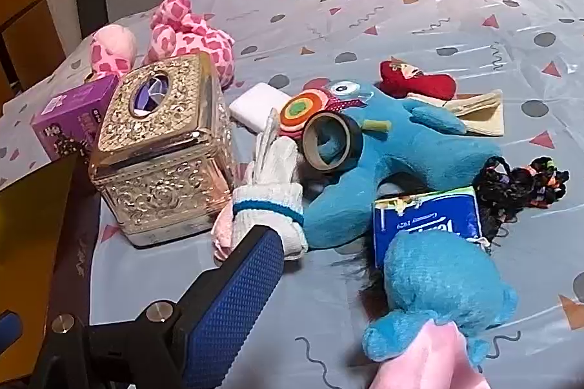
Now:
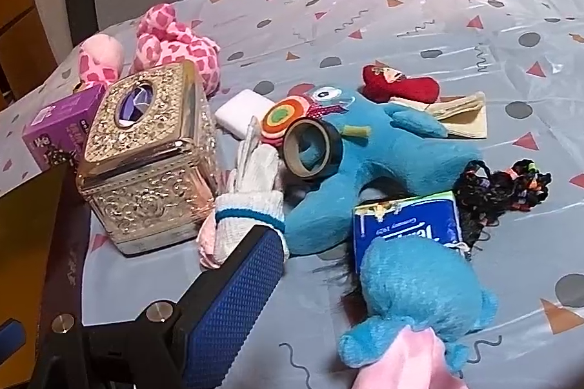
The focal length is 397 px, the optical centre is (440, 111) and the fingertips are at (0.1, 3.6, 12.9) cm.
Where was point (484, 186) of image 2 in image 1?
[503, 182]
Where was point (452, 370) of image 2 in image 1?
[472, 365]
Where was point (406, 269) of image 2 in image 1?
[430, 263]
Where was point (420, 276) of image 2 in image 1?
[444, 269]
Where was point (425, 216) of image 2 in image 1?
[446, 211]
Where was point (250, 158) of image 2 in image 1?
[269, 150]
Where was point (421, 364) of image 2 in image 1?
[444, 359]
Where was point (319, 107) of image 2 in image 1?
[338, 101]
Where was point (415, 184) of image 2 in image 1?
[435, 179]
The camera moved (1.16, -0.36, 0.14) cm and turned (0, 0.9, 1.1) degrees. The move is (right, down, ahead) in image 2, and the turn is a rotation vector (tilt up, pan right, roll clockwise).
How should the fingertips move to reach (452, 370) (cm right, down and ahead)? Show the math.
Same point in image 1: (472, 365)
Lens distortion: too large to triangulate
Estimated depth: about 19.6 cm
Right of the camera: about 0.6 cm
Down from the camera: about 15.1 cm
Offset = (right, down, depth) - fingertips = (0.6, 15.1, 19.6) - (0.1, 3.6, 12.9) = (0.5, 11.5, 6.7) cm
Is that point where the fingertips would close? no
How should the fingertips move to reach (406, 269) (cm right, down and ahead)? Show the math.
Same point in image 1: (430, 263)
Lens distortion: too large to triangulate
Estimated depth: about 19.9 cm
Right of the camera: about -1.8 cm
Down from the camera: about 8.4 cm
Offset = (right, down, depth) - fingertips = (-1.8, 8.4, 19.9) - (0.1, 3.6, 12.9) = (-1.9, 4.8, 7.0) cm
Is that point where the fingertips would close? no
